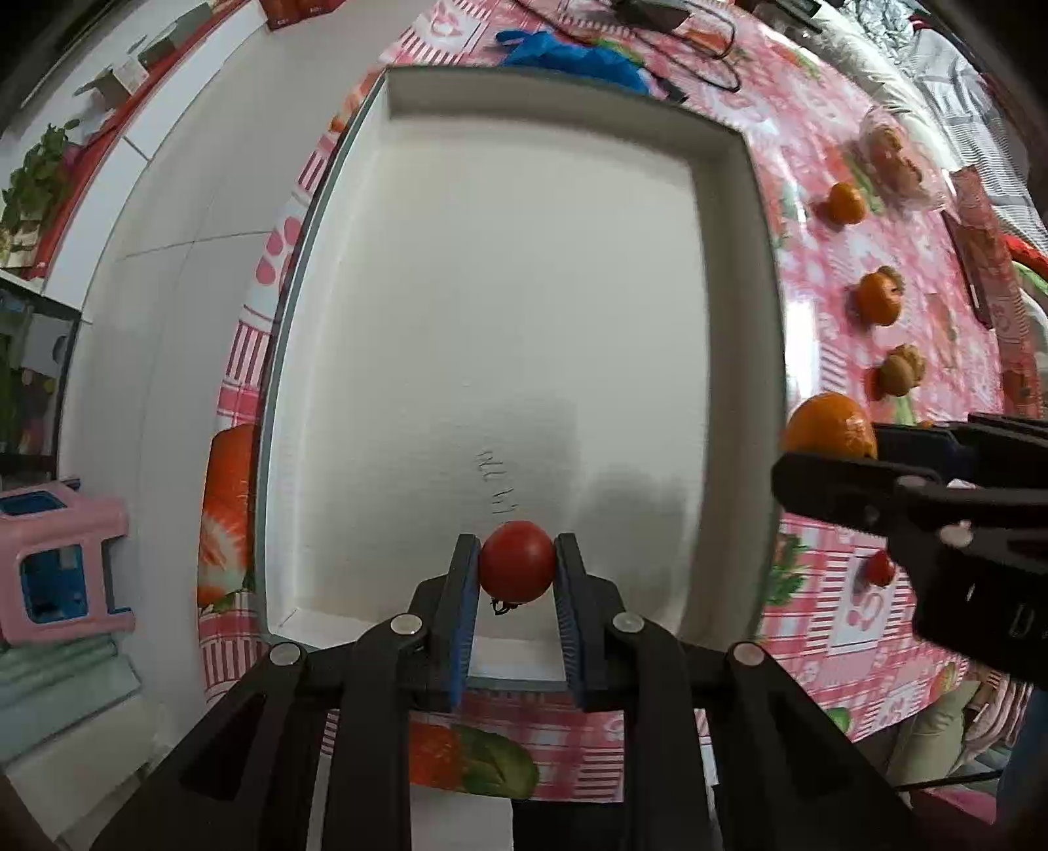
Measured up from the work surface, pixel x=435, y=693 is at 105 millimetres.
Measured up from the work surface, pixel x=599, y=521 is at 0 millimetres.
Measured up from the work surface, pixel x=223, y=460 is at 28 millimetres.
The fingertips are 41 millimetres off the work surface.
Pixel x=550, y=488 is 0 millimetres above the work surface.
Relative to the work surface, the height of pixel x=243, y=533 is 17 millimetres.
